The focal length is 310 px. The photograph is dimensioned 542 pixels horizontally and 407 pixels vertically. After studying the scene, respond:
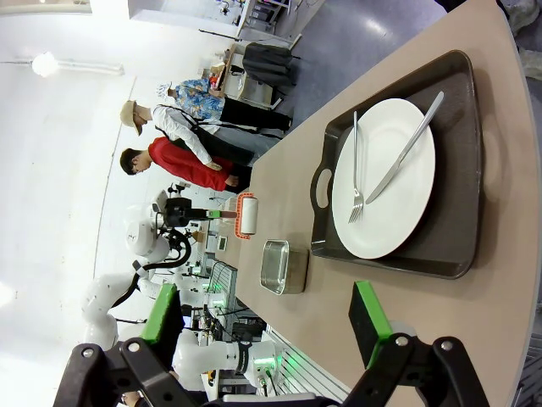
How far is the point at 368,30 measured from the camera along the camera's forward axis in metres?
2.17

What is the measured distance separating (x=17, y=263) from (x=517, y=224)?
5101mm

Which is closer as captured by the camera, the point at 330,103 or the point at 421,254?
the point at 421,254

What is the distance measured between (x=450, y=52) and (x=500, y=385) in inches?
16.08

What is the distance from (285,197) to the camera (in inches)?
35.66

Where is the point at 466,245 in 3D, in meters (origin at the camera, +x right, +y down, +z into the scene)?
(0.227, 0.043, 0.309)

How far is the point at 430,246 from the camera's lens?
364mm

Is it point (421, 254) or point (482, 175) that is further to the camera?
point (421, 254)

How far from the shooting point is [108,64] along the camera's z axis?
3.74 meters

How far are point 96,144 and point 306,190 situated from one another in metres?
4.01

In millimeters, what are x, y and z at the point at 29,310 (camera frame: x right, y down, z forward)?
(-3643, 1528, 3390)

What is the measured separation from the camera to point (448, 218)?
342mm

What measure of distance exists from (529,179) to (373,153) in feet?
0.93

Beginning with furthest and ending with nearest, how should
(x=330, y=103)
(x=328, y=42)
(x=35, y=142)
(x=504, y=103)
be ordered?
(x=35, y=142)
(x=328, y=42)
(x=330, y=103)
(x=504, y=103)

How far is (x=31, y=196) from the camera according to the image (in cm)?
342.9

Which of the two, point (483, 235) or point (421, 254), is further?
point (421, 254)

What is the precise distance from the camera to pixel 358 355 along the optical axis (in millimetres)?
455

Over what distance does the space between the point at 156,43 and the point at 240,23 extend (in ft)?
3.97

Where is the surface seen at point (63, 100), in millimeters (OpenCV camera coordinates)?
(-3024, -1564, 3530)

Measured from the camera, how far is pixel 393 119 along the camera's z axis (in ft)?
1.48

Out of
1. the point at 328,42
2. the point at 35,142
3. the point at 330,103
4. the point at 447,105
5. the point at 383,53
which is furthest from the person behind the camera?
the point at 35,142

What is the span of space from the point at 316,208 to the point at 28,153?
4.59 meters

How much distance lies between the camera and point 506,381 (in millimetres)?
209
